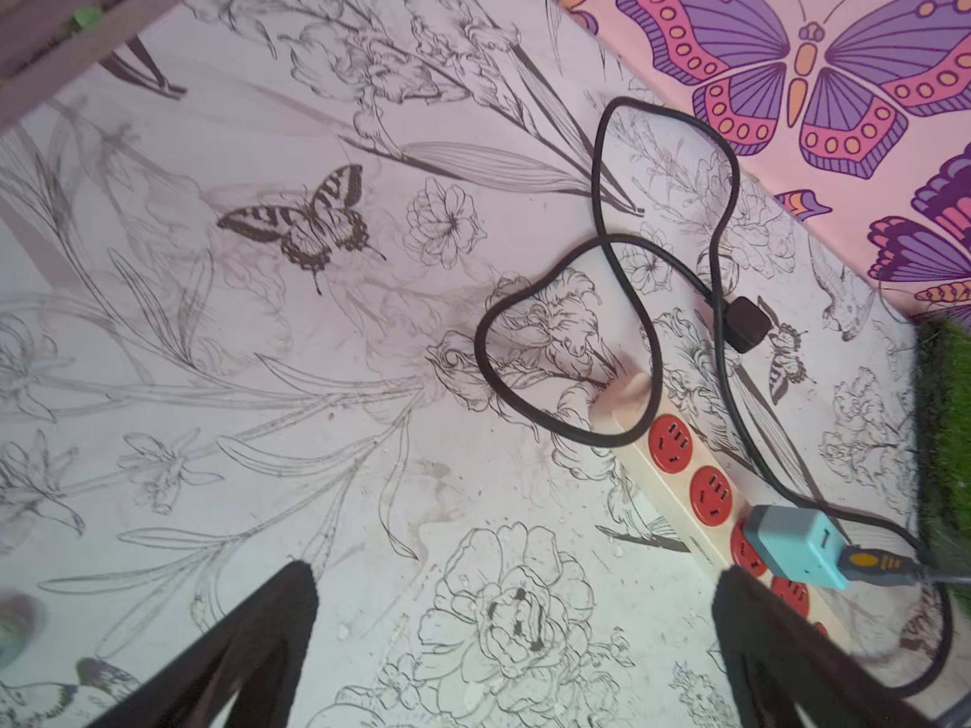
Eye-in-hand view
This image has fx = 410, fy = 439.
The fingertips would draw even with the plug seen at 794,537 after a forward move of 111 millimeters.
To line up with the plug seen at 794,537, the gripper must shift right.
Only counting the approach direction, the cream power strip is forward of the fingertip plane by 146 millimeters.
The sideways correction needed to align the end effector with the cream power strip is 119 millimeters right.
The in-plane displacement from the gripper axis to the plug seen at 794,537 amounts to 167 millimeters right and 114 millimeters down.
